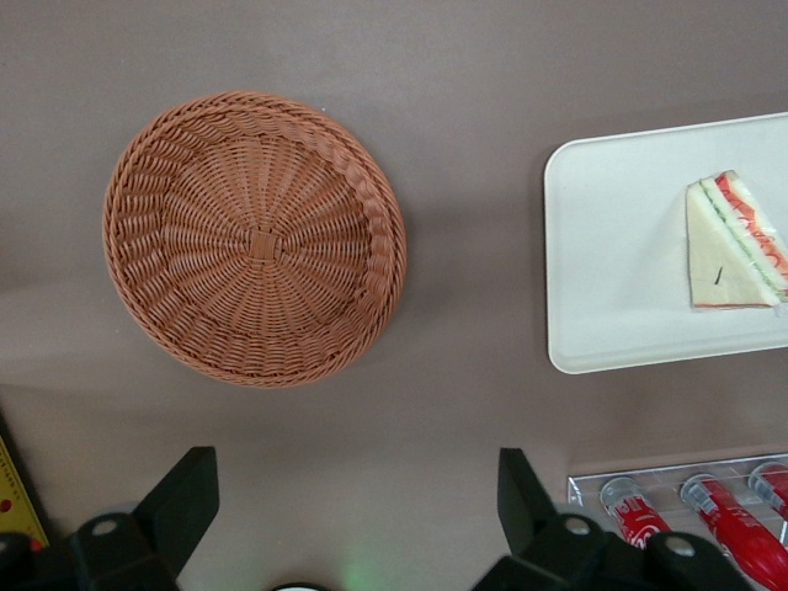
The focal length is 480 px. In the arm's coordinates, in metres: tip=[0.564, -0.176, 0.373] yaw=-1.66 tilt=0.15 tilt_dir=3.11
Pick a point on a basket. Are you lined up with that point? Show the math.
Basket: pixel (255, 230)
Going straight down, the gripper lands at: (380, 250)
Gap right in the picture ≈ -0.128 m
Gap up in the picture ≈ 0.020 m
Picture right, in the arm's axes = (cos(yaw), sin(yaw)) = (cos(-1.66), sin(-1.66)) = (-0.089, -0.996)
Picture up, in the arm's axes = (-sin(yaw), cos(yaw)) = (0.996, -0.089)
Move = gap right × picture right + gap up × picture up = -0.128 × (-0.089, -0.996) + 0.020 × (0.996, -0.089) = (0.031, 0.126) m
New position = tip + move = (0.564, -0.176) + (0.031, 0.126) = (0.595, -0.050) m
Length of the move = √(0.031² + 0.126²) = 0.130 m
Lined up (within 0.02 m)? 0.130 ≥ 0.02, so no
